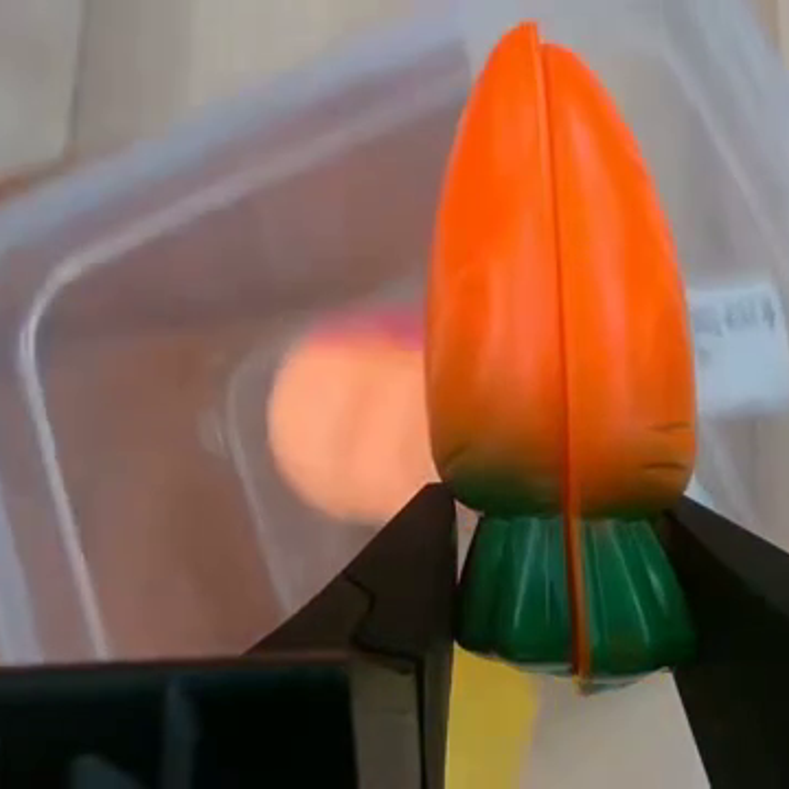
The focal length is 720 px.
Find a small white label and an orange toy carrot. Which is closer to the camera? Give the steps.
Small white label: at (744, 369), depth ≈ 18.6 cm
Orange toy carrot: at (559, 369), depth ≈ 8.3 cm
Depths: 8.3 < 18.6
Closer: orange toy carrot
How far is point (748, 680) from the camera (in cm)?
7.6
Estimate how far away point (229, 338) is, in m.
0.21
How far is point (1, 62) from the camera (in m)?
0.25
